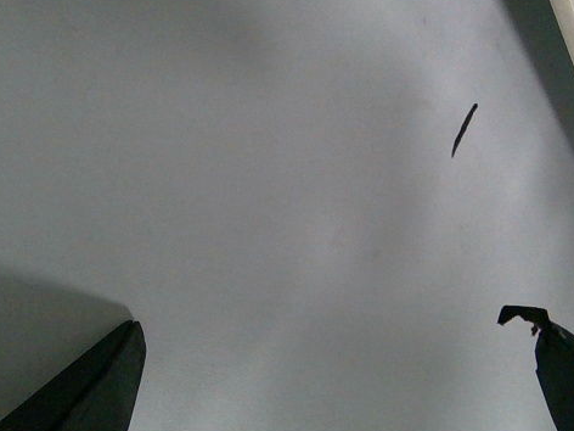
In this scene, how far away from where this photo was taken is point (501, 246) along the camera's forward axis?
0.666 ft

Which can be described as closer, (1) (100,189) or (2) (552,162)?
(1) (100,189)

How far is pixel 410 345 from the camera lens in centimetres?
16.8

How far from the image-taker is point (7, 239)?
81 millimetres

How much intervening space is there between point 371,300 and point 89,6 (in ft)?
0.35

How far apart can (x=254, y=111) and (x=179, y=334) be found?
2.05 inches

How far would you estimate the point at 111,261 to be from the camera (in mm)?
94

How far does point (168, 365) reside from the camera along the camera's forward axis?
105mm

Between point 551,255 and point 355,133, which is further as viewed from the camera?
point 551,255

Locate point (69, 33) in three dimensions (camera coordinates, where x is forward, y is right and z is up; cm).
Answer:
(8.3, -3.7, 3.1)

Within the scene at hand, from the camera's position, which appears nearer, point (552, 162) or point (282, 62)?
point (282, 62)

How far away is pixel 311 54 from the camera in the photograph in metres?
0.12

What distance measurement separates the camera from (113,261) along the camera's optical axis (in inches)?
3.70

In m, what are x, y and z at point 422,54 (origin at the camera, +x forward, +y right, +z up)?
(0.145, 0.041, 0.048)

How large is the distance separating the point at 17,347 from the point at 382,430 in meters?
0.12

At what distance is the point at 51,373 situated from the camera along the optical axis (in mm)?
89

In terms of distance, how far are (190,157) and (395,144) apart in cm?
6.8

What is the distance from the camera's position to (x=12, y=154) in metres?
0.08

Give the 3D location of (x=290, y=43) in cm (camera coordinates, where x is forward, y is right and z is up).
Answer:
(11.3, 0.1, 4.0)

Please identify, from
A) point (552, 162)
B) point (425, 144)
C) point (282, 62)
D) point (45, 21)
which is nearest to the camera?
point (45, 21)

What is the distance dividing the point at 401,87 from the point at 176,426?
108 millimetres

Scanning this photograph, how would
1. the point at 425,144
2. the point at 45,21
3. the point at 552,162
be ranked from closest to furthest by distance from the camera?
the point at 45,21, the point at 425,144, the point at 552,162

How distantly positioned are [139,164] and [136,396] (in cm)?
4.6
